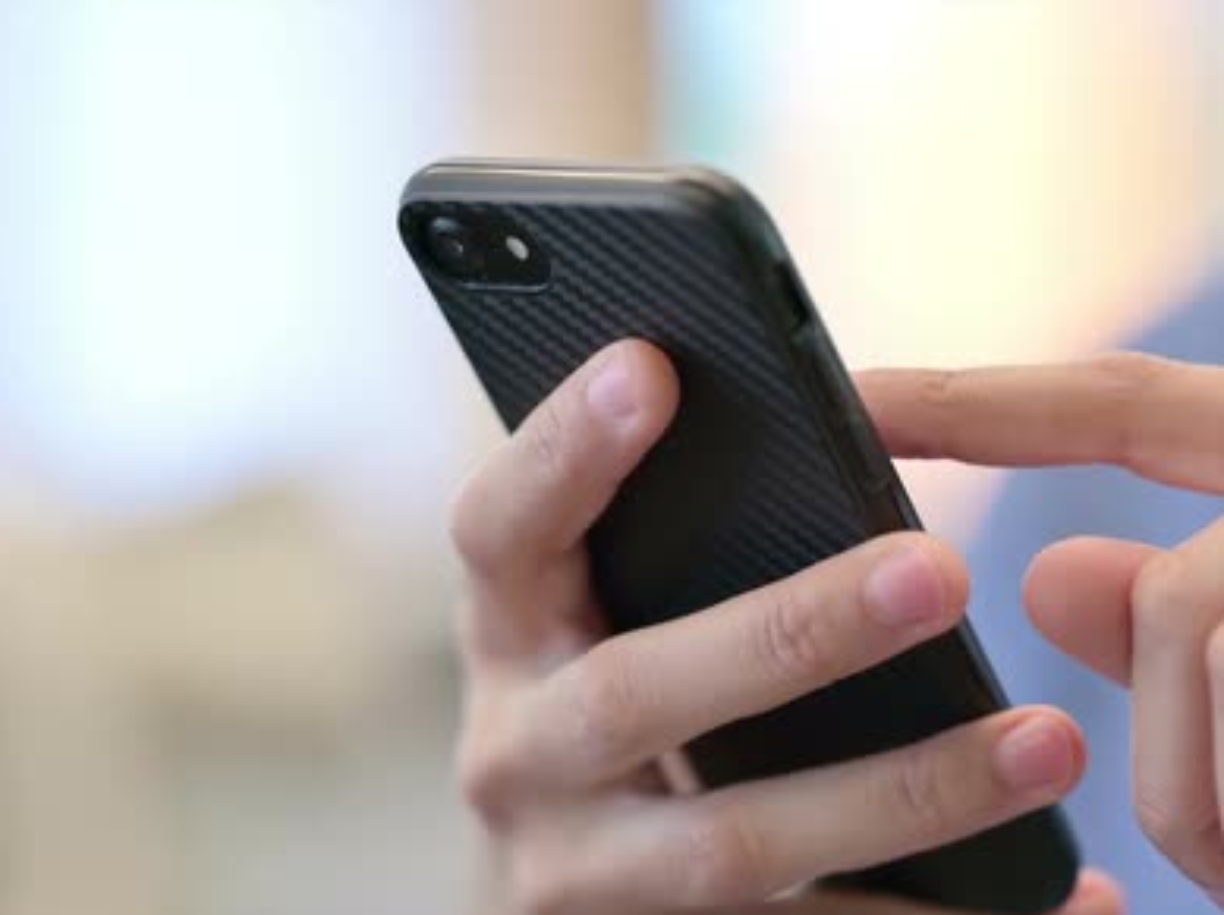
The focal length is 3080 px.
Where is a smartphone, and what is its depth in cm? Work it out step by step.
Location: (718, 457)
Edge pixels: (511, 161), (1027, 910)
Apparent size = sqrt((1027 - 511)^2 + (910 - 161)^2) = 910 px
Real size ≈ 13.6 cm
Depth = focal length * real size / apparent size = 3080 * 13.6 / 910 = 46.0 cm
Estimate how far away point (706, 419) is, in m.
0.460
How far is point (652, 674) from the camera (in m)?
0.480
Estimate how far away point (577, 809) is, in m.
0.528
